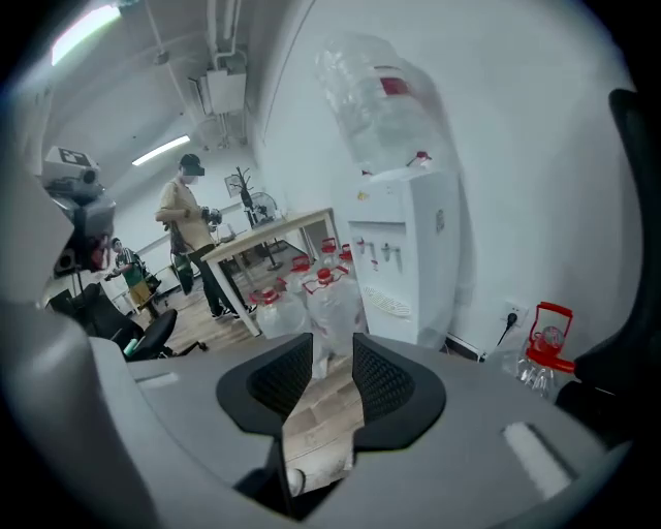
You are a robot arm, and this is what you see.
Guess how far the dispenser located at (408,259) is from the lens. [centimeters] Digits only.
38.3
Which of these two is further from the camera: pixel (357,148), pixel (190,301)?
pixel (190,301)
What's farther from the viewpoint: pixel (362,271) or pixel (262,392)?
pixel (362,271)
